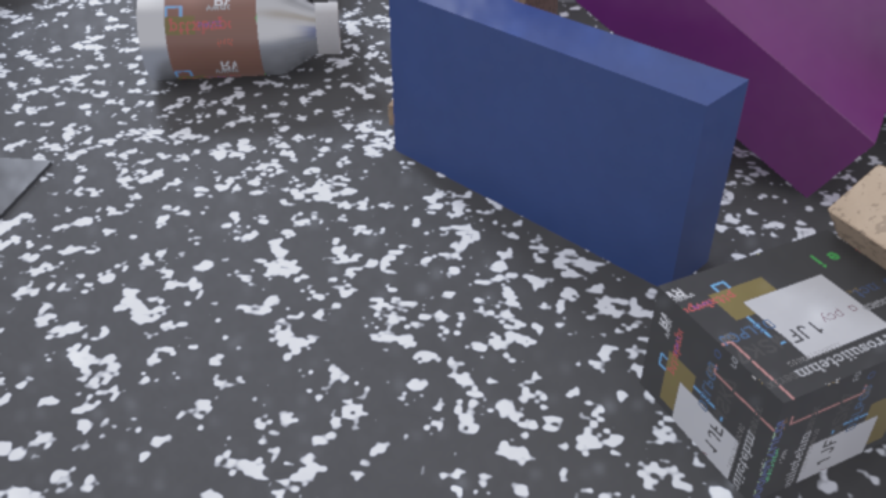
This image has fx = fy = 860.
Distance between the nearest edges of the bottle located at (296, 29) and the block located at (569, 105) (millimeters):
86
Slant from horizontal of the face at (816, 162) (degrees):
90
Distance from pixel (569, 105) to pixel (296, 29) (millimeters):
210
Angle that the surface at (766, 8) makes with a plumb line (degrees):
60
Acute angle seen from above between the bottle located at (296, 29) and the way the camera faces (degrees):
84
